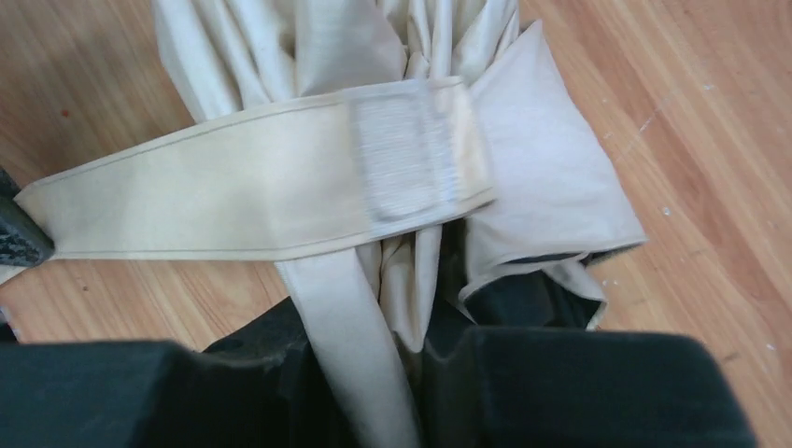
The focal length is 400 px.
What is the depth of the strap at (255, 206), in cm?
8.1
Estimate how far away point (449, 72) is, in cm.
9.5
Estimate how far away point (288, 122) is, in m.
0.077
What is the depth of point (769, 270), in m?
0.167
